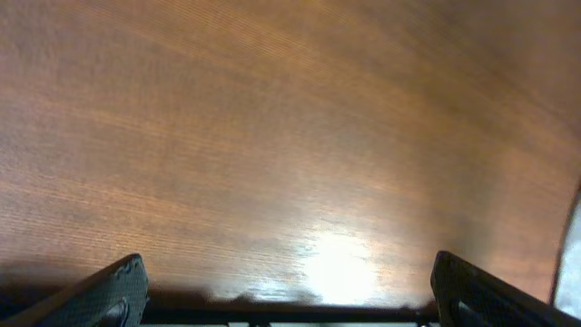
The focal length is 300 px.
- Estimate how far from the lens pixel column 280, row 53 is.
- 270 mm
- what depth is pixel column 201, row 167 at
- 255 mm
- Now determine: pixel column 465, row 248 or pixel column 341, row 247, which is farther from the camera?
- pixel column 465, row 248
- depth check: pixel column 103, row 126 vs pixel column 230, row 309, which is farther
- pixel column 230, row 309
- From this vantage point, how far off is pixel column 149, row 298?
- 251 mm
